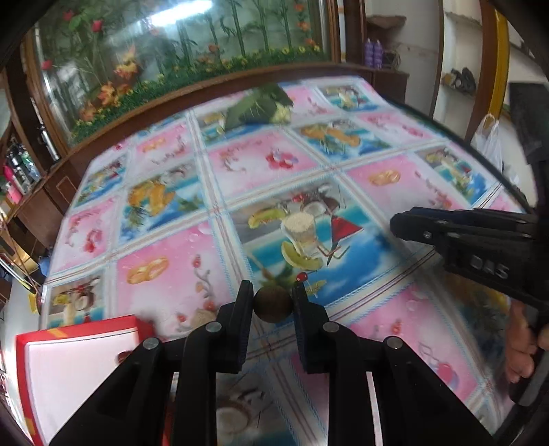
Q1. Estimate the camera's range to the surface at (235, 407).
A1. 105mm

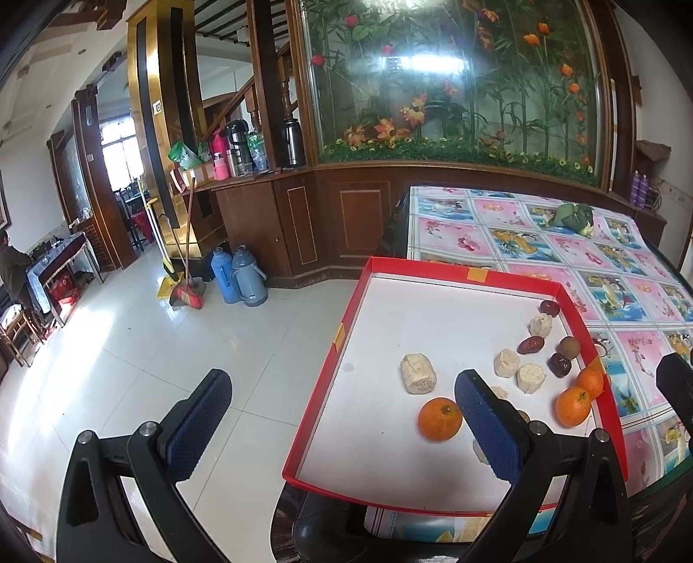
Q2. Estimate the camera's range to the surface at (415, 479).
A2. 141mm

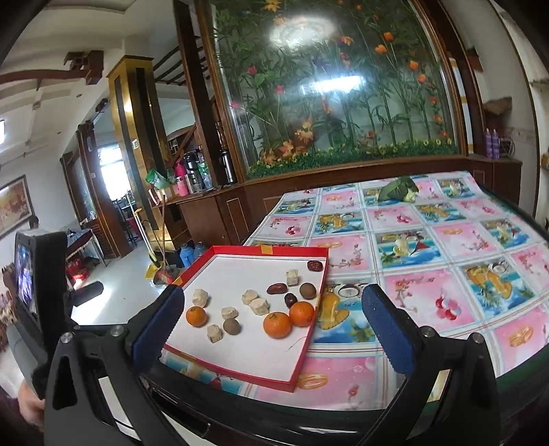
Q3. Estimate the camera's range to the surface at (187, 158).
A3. 1794mm

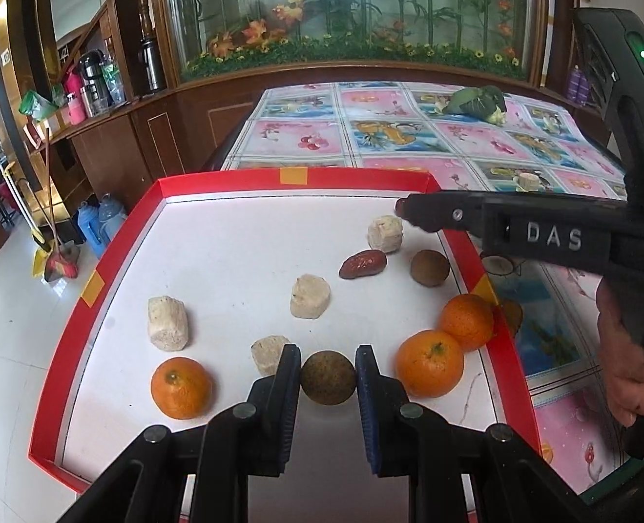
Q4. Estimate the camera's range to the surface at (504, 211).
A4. 86mm

